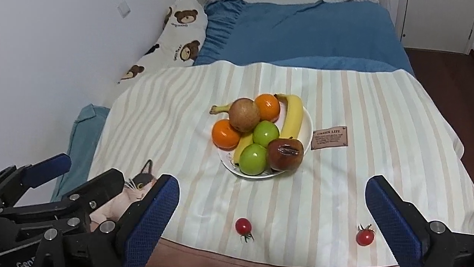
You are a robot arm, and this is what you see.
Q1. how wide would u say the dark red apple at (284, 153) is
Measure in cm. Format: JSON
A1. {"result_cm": 5.7}

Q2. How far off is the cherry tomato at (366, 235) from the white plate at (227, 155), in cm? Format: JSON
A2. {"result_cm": 29.8}

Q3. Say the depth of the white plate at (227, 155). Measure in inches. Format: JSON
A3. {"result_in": 18.0}

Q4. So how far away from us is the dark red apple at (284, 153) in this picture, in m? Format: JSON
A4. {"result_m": 0.358}

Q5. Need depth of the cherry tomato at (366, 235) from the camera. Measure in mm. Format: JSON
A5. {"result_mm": 291}

